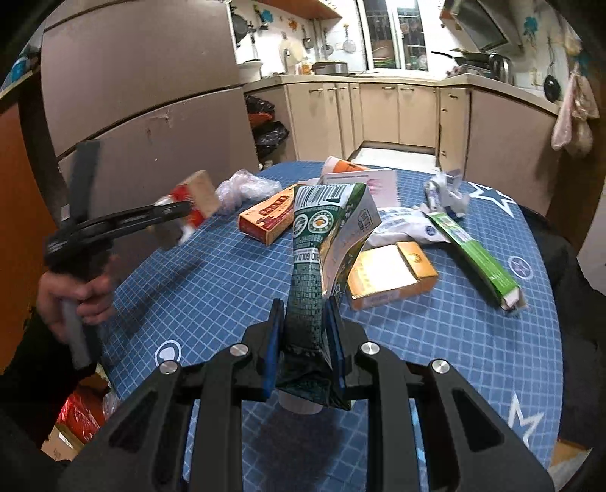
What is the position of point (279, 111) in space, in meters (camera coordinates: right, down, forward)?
(-0.125, -0.678, 0.990)

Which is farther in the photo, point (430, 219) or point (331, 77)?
point (331, 77)

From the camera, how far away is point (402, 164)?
1.88 meters

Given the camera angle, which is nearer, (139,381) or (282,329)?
(282,329)

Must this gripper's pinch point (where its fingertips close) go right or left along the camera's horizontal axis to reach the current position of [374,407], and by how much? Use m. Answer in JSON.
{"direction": "right", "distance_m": 0.018}

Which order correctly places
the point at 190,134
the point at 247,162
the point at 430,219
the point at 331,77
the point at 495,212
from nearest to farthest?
the point at 430,219, the point at 495,212, the point at 190,134, the point at 247,162, the point at 331,77

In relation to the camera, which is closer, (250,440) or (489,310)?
(250,440)

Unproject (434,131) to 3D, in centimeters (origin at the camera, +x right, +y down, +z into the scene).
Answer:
(131.6, -120.5, 186.6)

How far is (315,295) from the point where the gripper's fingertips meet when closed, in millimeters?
32

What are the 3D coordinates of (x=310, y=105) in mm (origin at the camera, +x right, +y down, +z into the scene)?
(27, -804, 1111)

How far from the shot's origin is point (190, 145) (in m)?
0.50

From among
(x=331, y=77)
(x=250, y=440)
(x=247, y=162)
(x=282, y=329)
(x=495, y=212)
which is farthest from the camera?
(x=331, y=77)

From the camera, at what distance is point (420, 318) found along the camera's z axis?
0.19 meters

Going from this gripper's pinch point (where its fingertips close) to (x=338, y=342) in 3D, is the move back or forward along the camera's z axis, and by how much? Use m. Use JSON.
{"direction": "back", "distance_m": 0.047}

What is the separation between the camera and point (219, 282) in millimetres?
272

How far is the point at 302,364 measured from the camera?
0.311 ft

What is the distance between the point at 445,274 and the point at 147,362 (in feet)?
1.14

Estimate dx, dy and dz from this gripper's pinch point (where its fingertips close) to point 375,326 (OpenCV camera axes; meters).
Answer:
(0.063, 0.033, 0.068)

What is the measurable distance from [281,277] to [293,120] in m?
1.02

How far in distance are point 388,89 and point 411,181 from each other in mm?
2128

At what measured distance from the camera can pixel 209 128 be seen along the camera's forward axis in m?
0.54

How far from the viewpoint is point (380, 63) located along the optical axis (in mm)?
1999

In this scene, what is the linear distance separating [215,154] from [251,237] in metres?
0.40

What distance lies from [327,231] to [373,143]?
2.56 metres

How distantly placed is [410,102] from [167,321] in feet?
8.24

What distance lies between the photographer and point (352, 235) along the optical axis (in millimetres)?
128

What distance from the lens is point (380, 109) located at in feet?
6.54
